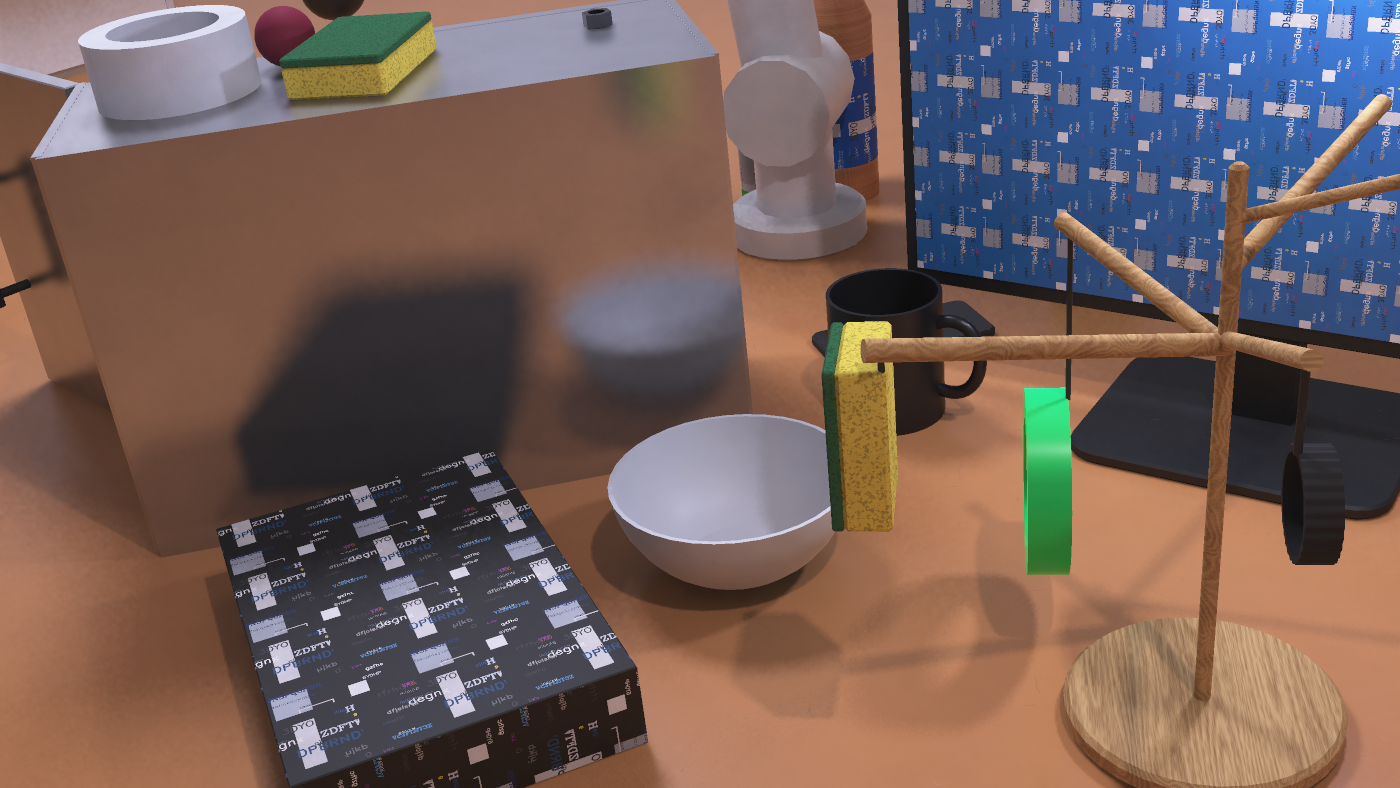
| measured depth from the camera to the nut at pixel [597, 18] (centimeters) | 110.5 |
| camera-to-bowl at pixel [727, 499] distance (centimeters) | 106.8 |
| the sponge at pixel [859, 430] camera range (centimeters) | 73.1 |
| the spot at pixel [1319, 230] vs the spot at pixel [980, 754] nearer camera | spot at pixel [980, 754] |
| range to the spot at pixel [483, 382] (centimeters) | 108.8 |
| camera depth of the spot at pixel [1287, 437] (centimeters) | 107.4 |
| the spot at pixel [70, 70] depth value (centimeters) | 239.8 |
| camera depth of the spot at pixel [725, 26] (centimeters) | 226.5 |
